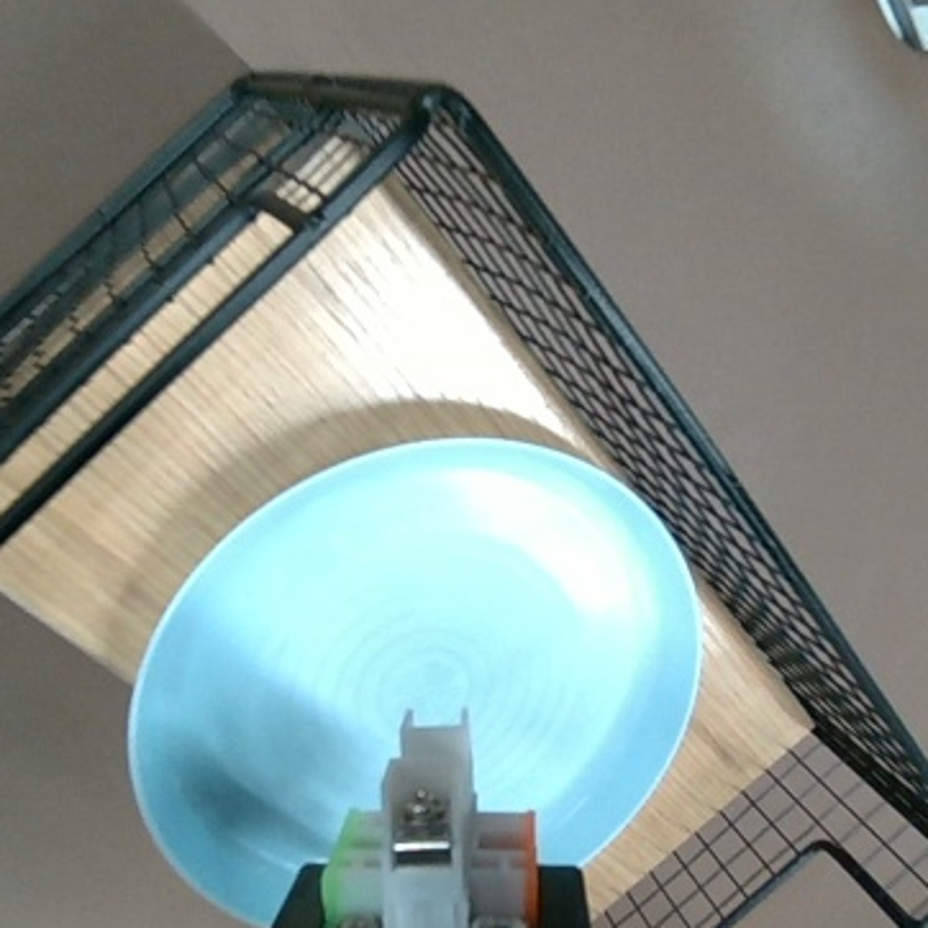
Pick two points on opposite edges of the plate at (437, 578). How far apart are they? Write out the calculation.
Physical size ≈ 18.0 cm
Edges: (129, 724), (698, 613)
Apparent size = sqrt((698 - 129)^2 + (724 - 613)^2) = 580 px
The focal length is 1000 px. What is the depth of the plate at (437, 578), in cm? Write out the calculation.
Depth = focal length * physical size / apparent size = 1000 * 18.0 / 580 = 31.0 cm
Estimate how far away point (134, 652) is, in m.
0.291
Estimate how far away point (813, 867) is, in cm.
69.3
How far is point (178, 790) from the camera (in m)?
0.299
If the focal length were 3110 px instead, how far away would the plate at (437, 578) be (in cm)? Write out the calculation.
Depth = focal length * physical size / apparent size = 3110 * 18.0 / 580 = 96.5 cm
